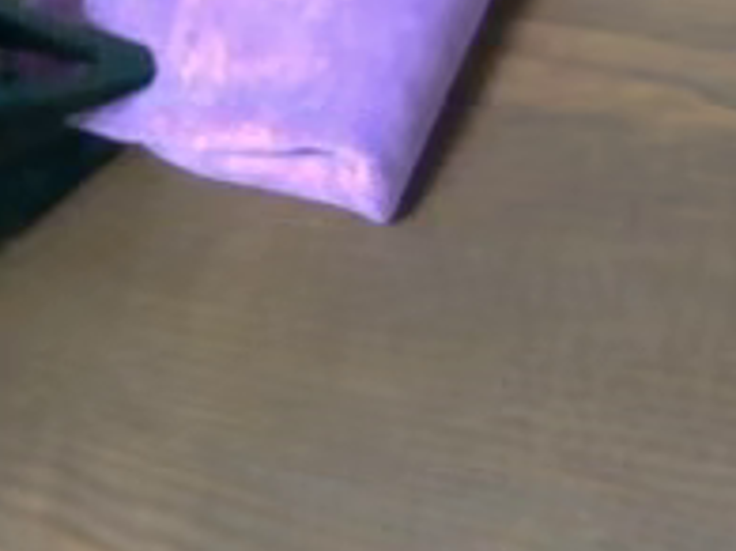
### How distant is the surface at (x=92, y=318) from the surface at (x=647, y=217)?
Approximately 7.1 inches.

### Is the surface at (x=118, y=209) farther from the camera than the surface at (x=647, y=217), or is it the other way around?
The surface at (x=118, y=209).

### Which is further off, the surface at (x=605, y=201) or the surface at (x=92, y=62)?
The surface at (x=92, y=62).

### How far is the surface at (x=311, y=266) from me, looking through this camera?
Approximately 14.8 inches.

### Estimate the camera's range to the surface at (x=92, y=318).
Approximately 15.8 inches.

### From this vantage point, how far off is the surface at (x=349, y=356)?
Approximately 13.9 inches.

